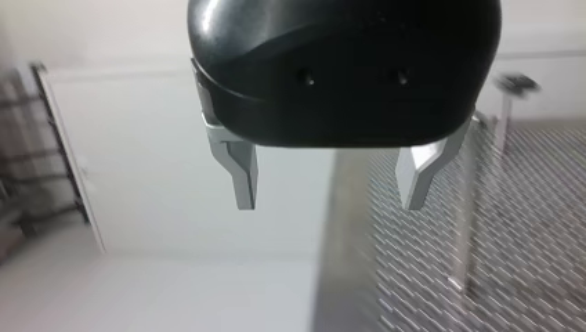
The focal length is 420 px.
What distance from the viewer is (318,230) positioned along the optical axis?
1481mm

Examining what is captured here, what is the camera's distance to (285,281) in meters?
1.463

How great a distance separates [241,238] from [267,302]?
275mm

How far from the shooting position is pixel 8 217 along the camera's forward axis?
1.685m

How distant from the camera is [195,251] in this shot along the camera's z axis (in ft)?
5.254

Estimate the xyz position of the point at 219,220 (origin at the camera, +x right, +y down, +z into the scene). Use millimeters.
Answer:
(-286, 151, 1526)

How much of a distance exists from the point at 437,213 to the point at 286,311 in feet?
3.063

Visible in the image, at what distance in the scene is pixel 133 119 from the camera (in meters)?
1.393

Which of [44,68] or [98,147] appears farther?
[44,68]

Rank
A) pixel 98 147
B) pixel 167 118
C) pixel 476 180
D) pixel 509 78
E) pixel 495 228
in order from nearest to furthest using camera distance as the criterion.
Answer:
pixel 476 180
pixel 495 228
pixel 509 78
pixel 167 118
pixel 98 147

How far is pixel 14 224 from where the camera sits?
69.59 inches

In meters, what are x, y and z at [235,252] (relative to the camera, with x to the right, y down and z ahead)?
(-0.234, 0.275, 1.579)

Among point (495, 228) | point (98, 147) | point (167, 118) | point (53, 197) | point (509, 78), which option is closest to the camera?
point (495, 228)

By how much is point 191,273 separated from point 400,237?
122.4cm

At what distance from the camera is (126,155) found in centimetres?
145.8

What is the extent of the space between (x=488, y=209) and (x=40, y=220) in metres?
1.878

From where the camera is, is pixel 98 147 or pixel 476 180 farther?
pixel 98 147

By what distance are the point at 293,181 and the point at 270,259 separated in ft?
1.126

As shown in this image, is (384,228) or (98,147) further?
(98,147)

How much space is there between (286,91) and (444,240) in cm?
40.2

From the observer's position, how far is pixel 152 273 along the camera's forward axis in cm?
155.3

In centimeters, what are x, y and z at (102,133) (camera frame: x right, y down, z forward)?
(-66.3, -15.5, 143.4)

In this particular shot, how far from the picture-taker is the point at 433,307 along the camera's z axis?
1.172 feet
